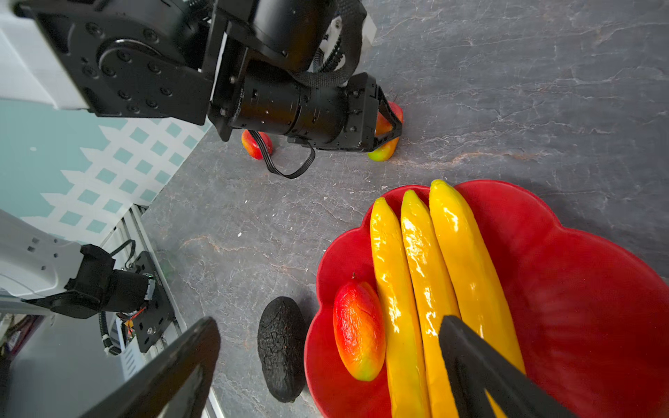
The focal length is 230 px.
1. I'm the arm. In my wrist camera, how far is the avocado located at (282, 347) above or below where I'm pointing?
14.7 centimetres down
2. How far is the fingertip position from the red fruit bowl located at (586, 289)?
About 20.4 centimetres
3. Determine if the avocado located at (282, 347) is positioned left of the end effector.
Yep
4. How far should the end effector advance along its axis to be level with the avocado located at (282, 347)?
About 9.0 centimetres
